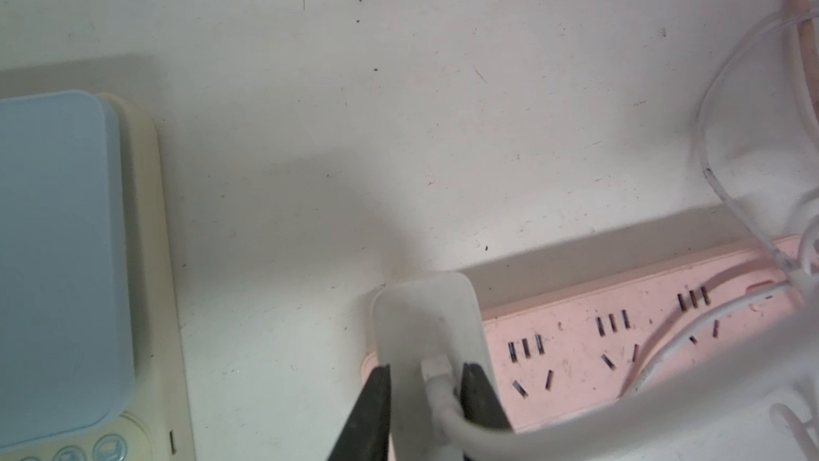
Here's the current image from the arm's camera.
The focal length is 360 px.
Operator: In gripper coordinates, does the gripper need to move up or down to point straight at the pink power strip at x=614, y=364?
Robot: To aim directly at the pink power strip at x=614, y=364, the end effector must shift, in its own frame, down.
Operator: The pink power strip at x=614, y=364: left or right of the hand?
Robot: Right.
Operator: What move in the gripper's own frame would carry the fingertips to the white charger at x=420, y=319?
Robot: It needs 0.2 cm left, 0.9 cm up and 1.3 cm forward.
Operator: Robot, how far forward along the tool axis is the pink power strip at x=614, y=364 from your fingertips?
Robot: It's 4.6 cm.
